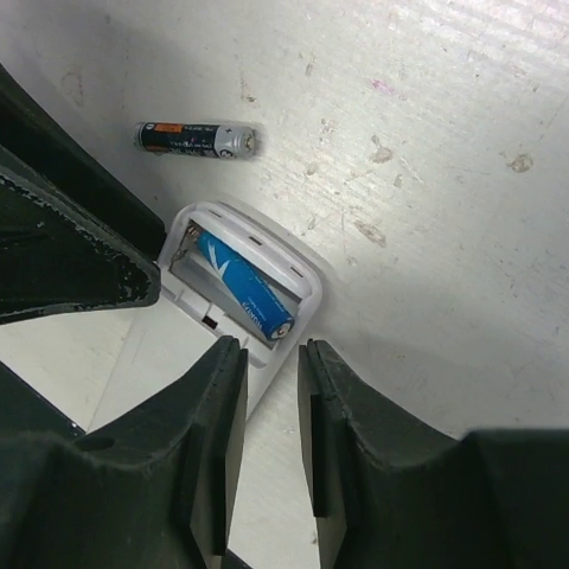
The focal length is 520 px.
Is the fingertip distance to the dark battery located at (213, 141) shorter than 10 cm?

yes

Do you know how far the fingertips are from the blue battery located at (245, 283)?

approx. 2.2 cm

